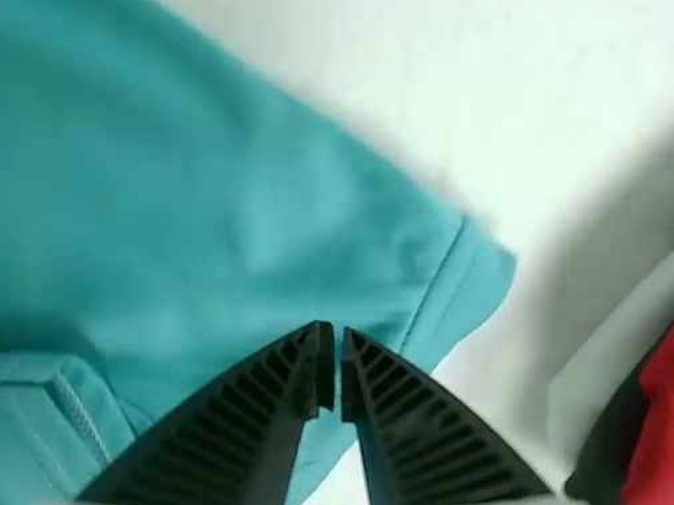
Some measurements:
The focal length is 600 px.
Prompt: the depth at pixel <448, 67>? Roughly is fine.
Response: 20 cm

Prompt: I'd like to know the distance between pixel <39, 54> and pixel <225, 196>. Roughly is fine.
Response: 7 cm

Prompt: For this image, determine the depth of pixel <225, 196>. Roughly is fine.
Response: 19 cm

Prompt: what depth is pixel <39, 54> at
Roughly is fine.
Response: 19 cm

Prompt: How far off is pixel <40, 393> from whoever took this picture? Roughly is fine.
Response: 19 cm

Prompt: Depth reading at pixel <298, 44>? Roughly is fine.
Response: 19 cm

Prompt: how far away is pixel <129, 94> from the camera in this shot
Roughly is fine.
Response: 19 cm

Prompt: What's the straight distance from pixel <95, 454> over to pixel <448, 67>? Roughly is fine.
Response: 17 cm

